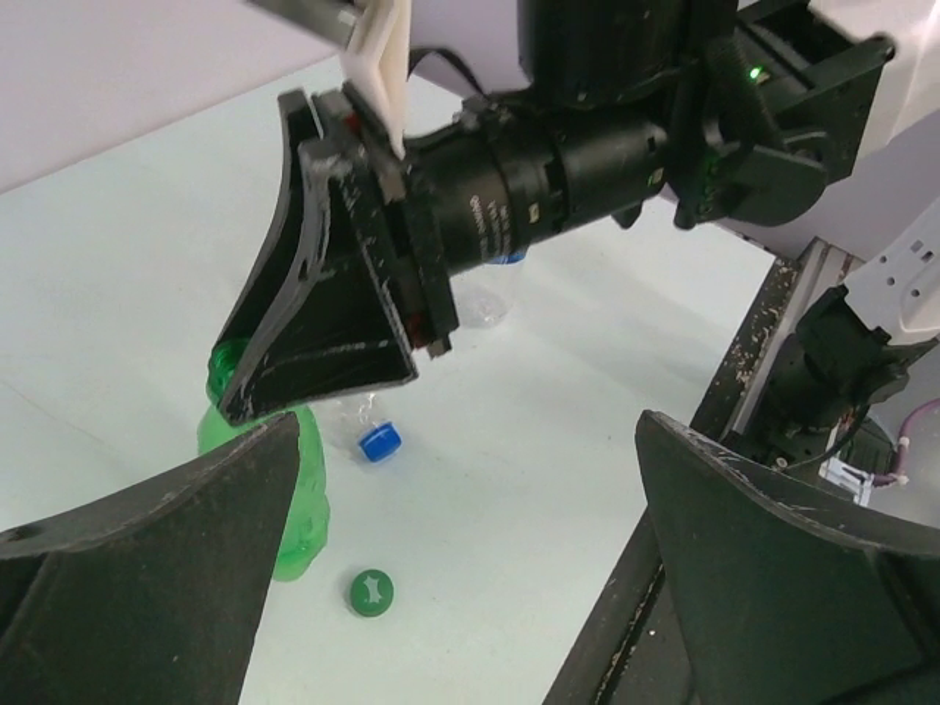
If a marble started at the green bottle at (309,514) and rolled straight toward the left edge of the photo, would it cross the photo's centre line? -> No
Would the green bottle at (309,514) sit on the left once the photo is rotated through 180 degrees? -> No
